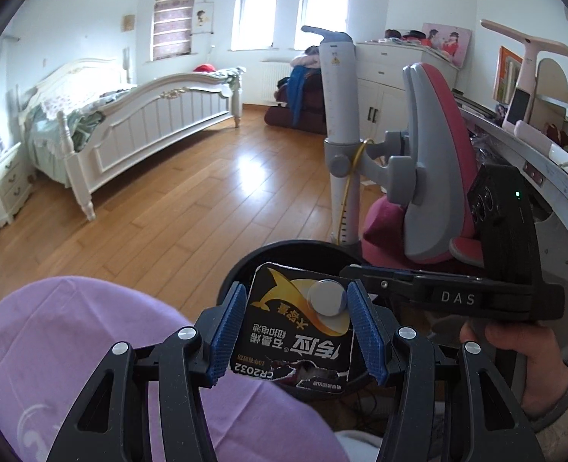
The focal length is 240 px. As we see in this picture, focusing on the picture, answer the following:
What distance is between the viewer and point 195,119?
5.921ft

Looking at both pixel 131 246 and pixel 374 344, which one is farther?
pixel 131 246

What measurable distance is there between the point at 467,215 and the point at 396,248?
0.195 m

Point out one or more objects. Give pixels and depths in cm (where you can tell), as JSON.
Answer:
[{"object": "purple cloth", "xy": [82, 340]}, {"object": "black trash bin", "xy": [292, 247], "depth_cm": 41.5}, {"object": "desk", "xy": [558, 175]}, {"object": "white bed", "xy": [139, 110], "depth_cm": 121.6}]

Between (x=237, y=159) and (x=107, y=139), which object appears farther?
(x=237, y=159)

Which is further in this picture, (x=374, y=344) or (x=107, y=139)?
(x=107, y=139)

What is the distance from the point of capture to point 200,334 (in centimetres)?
7.7

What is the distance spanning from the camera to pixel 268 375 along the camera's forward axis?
0.099 metres

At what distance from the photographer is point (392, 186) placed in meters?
0.398

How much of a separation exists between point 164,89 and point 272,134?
1.193 m

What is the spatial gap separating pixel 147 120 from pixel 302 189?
1.205 metres

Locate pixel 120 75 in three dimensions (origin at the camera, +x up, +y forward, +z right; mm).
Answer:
(2295, 2272, -2461)

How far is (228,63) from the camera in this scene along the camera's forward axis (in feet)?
9.262

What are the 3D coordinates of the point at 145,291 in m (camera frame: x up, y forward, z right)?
(-0.240, 0.799, -0.552)

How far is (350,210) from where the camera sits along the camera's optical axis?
1.909ft

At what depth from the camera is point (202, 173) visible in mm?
1552

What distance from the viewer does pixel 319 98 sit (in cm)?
217.5

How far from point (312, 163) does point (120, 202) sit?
1.414 metres
